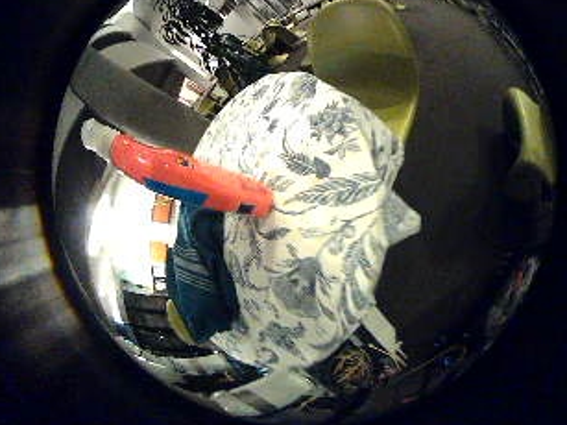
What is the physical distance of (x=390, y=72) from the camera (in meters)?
0.220

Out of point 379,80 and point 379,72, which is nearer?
point 379,72

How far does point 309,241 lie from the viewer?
169 millimetres

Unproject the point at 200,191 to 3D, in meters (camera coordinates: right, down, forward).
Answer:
(-0.081, -0.016, 0.127)

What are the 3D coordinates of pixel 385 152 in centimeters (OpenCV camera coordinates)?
(23.8, -12.9, 25.2)

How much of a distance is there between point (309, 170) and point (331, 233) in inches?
3.38

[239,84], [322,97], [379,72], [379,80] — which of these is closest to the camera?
[322,97]

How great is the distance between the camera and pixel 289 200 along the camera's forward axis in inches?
7.70

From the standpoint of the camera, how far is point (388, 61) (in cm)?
18.8

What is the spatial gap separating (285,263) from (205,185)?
0.441 feet

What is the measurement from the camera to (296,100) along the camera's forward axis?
211 mm

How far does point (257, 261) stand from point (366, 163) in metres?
0.208

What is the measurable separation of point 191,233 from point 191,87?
534.7cm

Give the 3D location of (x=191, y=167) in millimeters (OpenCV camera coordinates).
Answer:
(-95, -39, 124)

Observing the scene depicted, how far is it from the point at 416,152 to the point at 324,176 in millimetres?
943

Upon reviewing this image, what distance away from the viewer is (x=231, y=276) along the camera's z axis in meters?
0.269

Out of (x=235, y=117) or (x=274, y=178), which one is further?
(x=235, y=117)

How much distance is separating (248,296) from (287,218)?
0.161m

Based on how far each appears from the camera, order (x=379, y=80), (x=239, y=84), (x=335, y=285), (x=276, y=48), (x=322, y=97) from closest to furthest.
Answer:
(x=335, y=285) → (x=322, y=97) → (x=379, y=80) → (x=239, y=84) → (x=276, y=48)

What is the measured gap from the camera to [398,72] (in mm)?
202

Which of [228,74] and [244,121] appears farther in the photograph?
[228,74]

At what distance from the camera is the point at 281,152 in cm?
21.7

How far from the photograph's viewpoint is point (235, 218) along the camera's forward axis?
279 millimetres
